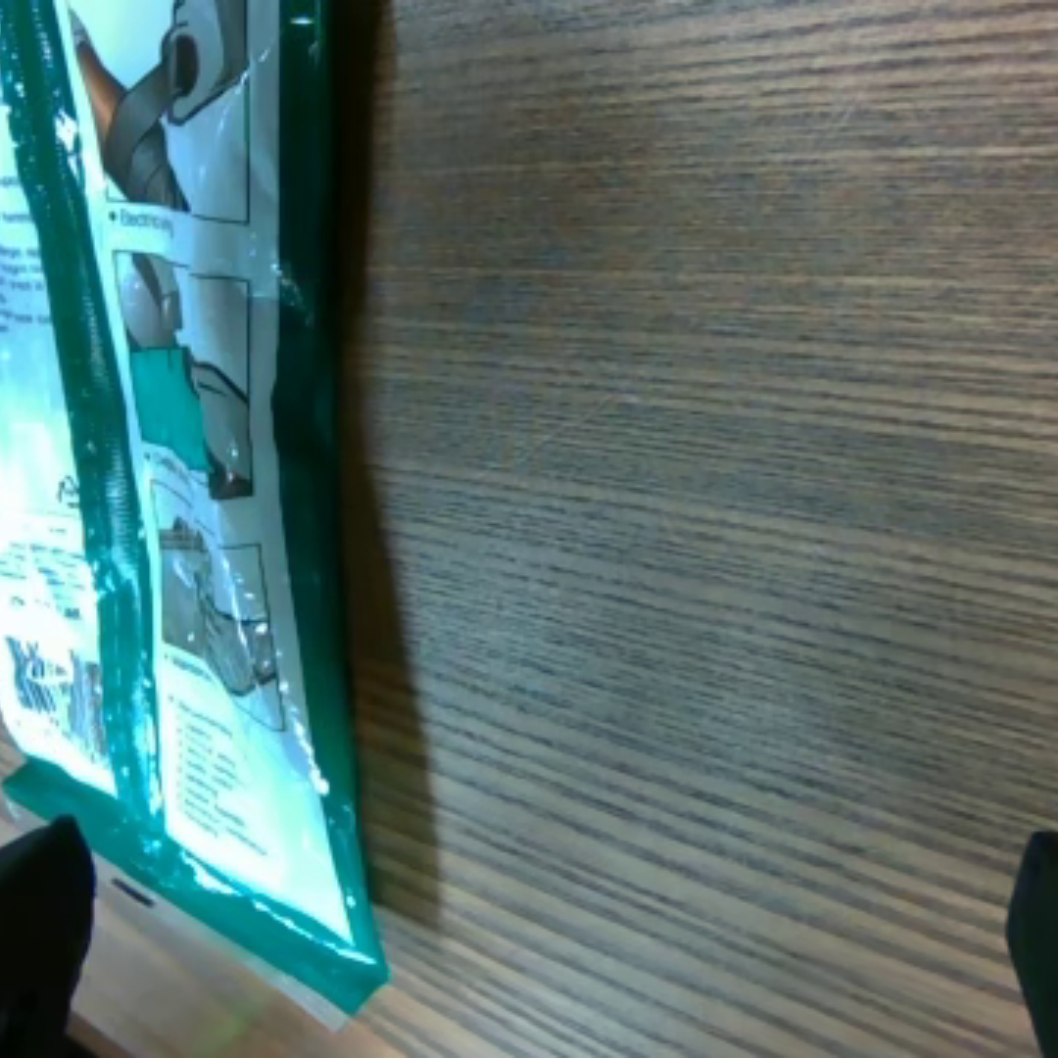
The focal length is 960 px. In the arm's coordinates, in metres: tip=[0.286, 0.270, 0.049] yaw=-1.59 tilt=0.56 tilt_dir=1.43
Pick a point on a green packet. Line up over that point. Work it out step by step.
Green packet: at (107, 127)
Going straight down, the gripper lands at: (766, 641)
Gap right in the picture ≈ -0.122 m
Gap up in the picture ≈ 0.072 m
Picture right, in the arm's axes = (cos(yaw), sin(yaw)) = (cos(-1.59), sin(-1.59)) = (-0.019, -1.000)
Picture up, in the arm's axes = (-sin(yaw), cos(yaw)) = (1.000, -0.019)
Move = gap right × picture right + gap up × picture up = -0.122 × (-0.019, -1.000) + 0.072 × (1.000, -0.019) = (0.074, 0.121) m
Goal = tip + move = (0.286, 0.270) + (0.074, 0.121) = (0.360, 0.391) m
Distance to move = √(0.074² + 0.121²) = 0.142 m
Already lined up (within 0.02 m)? 0.142 ≥ 0.02, so no
